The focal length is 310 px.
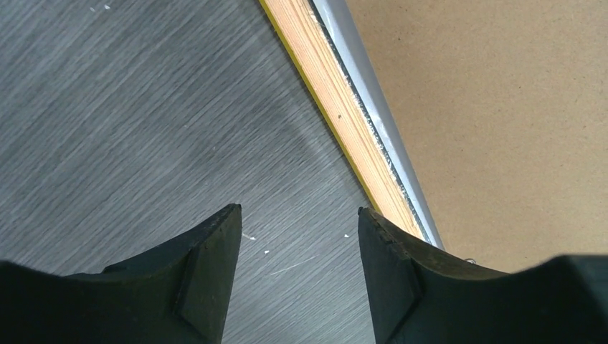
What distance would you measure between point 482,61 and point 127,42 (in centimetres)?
19.5

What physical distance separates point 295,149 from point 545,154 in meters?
0.177

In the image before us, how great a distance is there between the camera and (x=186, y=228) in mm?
193

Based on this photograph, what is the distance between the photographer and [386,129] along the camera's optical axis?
0.190m

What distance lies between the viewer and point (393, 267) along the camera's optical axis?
0.293ft

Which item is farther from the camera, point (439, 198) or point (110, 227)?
point (439, 198)

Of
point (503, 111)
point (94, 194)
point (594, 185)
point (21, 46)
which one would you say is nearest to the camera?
point (21, 46)

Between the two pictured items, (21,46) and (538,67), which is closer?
(21,46)

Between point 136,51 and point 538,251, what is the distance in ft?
1.046

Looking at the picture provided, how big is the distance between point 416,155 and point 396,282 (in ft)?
0.430

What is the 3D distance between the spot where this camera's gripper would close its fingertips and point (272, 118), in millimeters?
58

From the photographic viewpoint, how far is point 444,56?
17.8 cm

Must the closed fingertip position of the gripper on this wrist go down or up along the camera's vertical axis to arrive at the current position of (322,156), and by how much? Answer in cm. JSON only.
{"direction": "up", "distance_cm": 2.9}

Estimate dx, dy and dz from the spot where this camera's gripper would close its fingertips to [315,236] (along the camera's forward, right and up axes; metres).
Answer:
(0.062, 0.011, -0.025)

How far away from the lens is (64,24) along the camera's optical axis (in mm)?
142

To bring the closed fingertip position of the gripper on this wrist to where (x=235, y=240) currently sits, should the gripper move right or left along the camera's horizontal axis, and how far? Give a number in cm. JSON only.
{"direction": "left", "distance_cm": 2.7}

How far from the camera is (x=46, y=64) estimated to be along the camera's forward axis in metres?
0.147

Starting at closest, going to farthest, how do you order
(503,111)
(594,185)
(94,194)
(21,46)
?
(21,46) → (94,194) → (503,111) → (594,185)

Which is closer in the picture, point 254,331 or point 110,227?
point 110,227

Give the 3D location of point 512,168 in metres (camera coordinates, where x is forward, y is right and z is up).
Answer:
(0.217, 0.147, 0.004)

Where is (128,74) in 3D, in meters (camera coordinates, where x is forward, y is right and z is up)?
(0.155, -0.088, 0.050)

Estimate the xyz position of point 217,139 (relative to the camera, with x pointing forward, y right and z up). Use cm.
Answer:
(17.5, -4.9, 2.0)

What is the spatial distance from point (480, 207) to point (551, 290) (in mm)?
214

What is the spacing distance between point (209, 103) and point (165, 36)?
0.124 ft

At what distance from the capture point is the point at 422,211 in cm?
21.8

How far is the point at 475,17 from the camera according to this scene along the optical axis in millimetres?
171

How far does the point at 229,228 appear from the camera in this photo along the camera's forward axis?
0.123 meters
